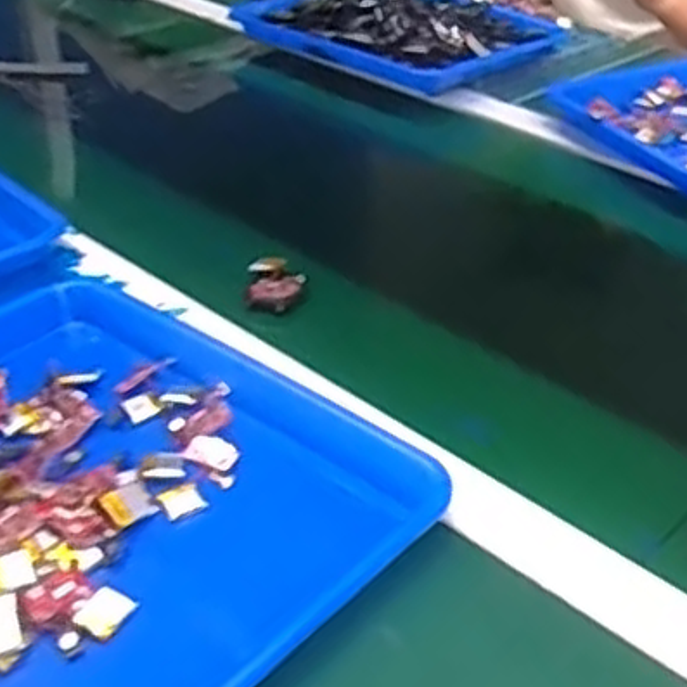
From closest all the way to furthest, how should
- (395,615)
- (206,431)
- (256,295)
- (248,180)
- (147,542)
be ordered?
(395,615) → (147,542) → (206,431) → (256,295) → (248,180)

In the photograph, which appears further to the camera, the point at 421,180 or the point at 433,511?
the point at 421,180

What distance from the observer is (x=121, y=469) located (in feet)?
1.89

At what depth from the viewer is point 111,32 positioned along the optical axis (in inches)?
54.64

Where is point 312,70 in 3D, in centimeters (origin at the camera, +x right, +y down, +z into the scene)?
(-3.3, -29.8, 112.6)

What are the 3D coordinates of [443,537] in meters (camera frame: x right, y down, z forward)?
(0.051, 0.094, 0.522)

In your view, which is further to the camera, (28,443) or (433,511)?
(28,443)

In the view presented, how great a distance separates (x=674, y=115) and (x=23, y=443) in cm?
64.5

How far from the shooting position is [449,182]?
157.8 centimetres

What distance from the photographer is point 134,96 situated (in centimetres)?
140.9

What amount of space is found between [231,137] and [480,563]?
1.07 m

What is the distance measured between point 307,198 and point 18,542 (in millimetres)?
1151

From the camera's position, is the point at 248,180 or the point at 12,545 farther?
the point at 248,180

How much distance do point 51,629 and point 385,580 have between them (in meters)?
0.15

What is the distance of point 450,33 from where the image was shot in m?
1.05

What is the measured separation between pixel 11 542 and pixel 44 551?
0.01 m

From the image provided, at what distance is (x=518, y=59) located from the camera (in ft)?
3.40

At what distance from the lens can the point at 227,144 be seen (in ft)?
4.95

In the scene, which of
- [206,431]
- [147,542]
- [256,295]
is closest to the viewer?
[147,542]

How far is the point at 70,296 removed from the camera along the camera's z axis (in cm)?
70.1

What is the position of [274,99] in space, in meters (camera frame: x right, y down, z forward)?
(-0.092, -0.335, 1.431)

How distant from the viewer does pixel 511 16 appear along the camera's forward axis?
3.576 feet

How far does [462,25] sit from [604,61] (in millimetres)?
163
